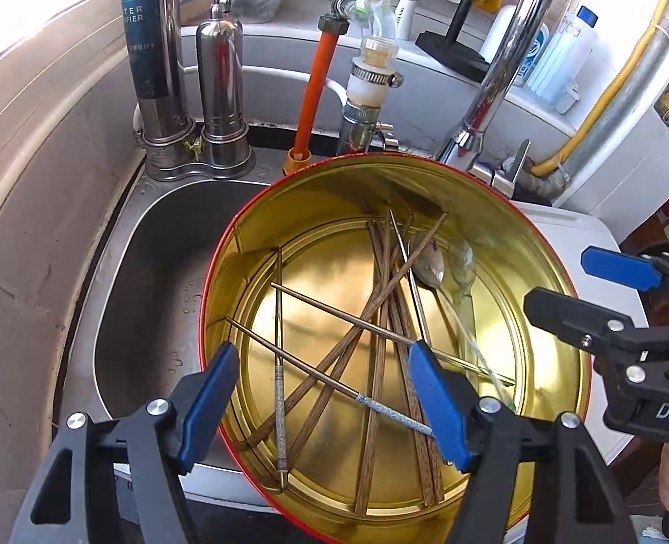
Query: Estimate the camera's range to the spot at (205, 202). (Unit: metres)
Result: 0.337 metres
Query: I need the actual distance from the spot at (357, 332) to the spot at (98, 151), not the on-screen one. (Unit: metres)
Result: 0.336 metres
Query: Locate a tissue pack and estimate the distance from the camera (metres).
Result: There isn't a tissue pack in this view.
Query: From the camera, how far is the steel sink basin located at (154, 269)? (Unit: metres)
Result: 0.319 metres
